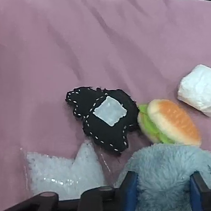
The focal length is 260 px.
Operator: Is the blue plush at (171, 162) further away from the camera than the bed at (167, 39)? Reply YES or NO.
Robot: NO
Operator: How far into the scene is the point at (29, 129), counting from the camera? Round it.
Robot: 22 cm
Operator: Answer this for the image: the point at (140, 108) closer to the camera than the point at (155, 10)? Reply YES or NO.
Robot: YES
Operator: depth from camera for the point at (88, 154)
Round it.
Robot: 21 cm
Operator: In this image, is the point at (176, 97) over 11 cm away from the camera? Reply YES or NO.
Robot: YES
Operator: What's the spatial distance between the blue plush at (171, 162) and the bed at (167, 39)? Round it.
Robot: 16 cm
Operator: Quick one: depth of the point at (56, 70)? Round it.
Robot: 24 cm
